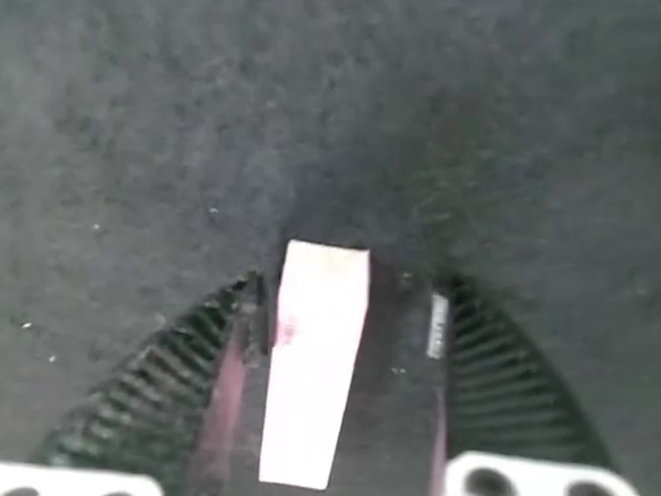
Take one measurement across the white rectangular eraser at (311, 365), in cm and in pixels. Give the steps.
Physical size ~ 1.7 cm
Endpoints: (271, 359), (351, 372)
Size in the image = sqrt((351 - 271)**2 + (372 - 359)**2) = 81 px
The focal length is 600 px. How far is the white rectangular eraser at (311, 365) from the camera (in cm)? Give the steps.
Distance from the camera = focal length * physical size / size in the image = 600 * 1.7 / 81 = 12.6 cm
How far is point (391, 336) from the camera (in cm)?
12.8
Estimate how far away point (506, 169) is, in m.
0.103
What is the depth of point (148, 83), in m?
0.102
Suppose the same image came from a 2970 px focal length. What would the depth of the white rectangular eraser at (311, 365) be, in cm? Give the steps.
Distance from the camera = focal length * physical size / size in the image = 2970 * 1.7 / 81 = 62.3 cm
